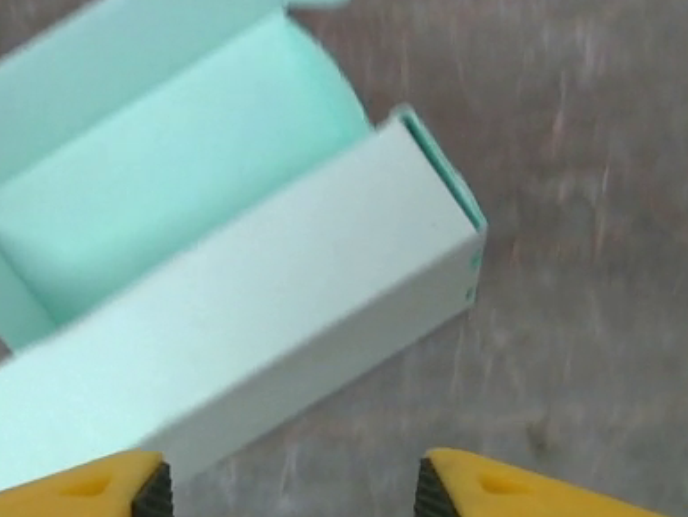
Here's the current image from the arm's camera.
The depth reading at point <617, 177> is 287 mm.
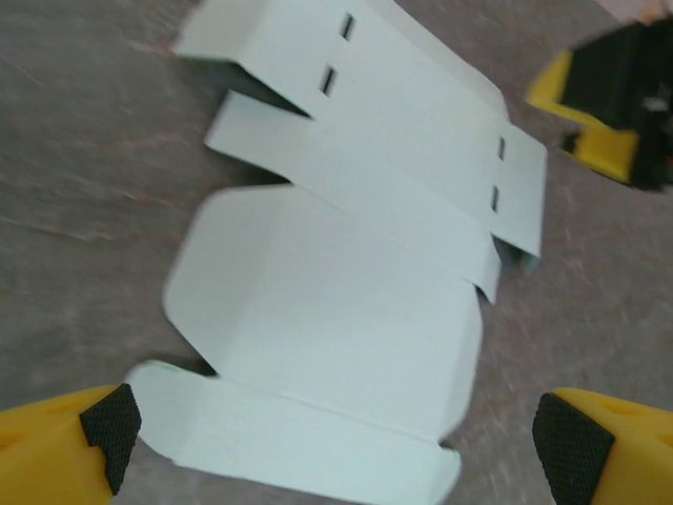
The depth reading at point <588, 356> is 368 mm.
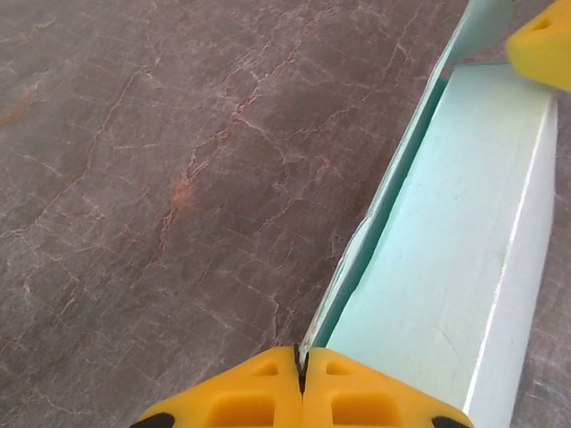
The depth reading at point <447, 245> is 125 mm.
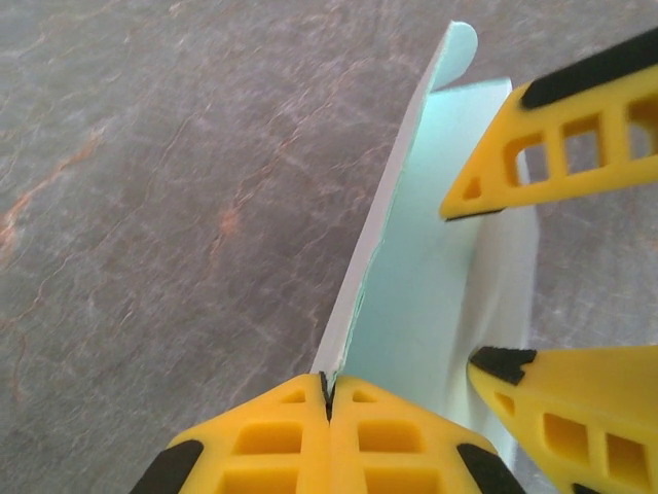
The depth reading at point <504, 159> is 94 mm.
